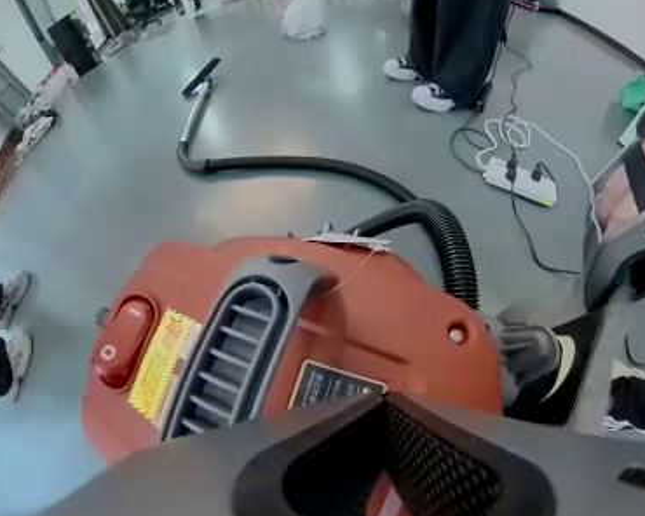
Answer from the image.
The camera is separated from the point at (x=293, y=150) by 82 centimeters.
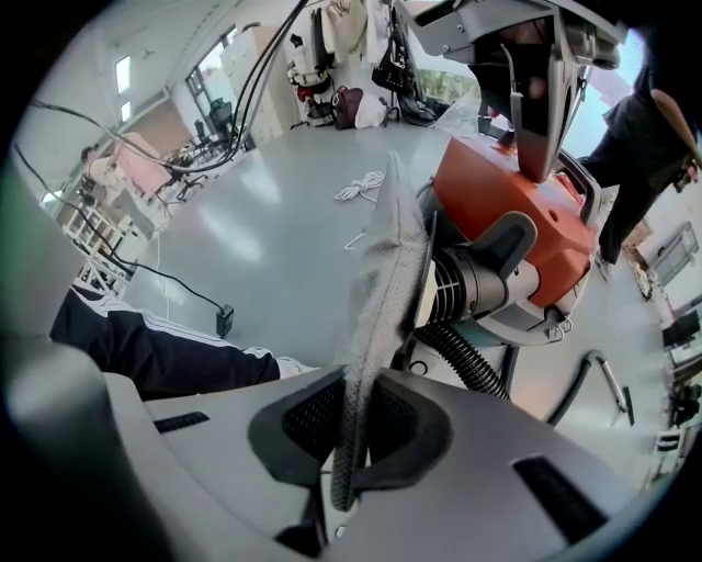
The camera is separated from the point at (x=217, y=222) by 79 centimeters.
